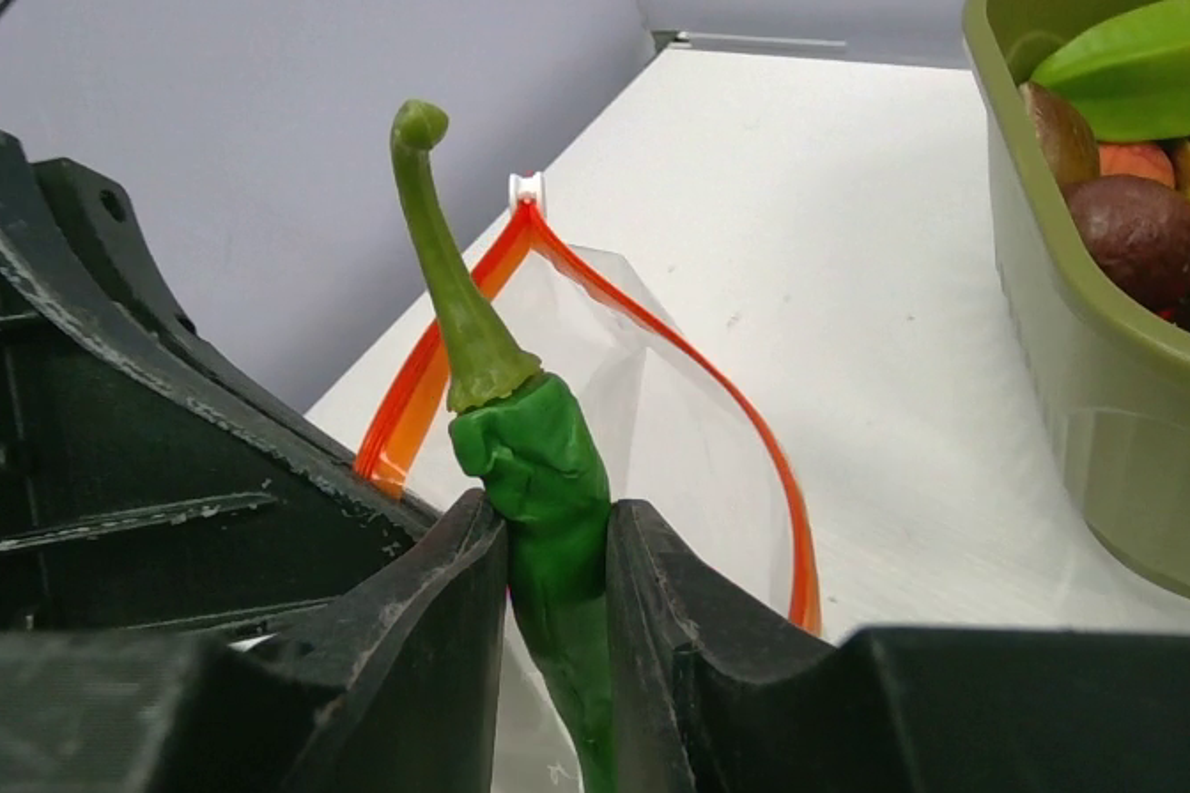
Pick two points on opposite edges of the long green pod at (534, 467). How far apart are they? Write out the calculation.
Real span ≈ 2.0 cm
Endpoints: (484, 485), (595, 446)
Apparent span = √((595 - 484)² + (485 - 446)²) = 118 px
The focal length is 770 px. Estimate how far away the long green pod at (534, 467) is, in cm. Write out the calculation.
Depth = focal length × real span / apparent span = 770 × 2.0 / 118 = 13.1 cm
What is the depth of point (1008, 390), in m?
0.387
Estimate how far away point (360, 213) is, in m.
0.610
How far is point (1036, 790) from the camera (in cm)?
3.0
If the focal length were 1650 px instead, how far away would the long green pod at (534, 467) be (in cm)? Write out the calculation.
Depth = focal length × real span / apparent span = 1650 × 2.0 / 118 = 28.0 cm
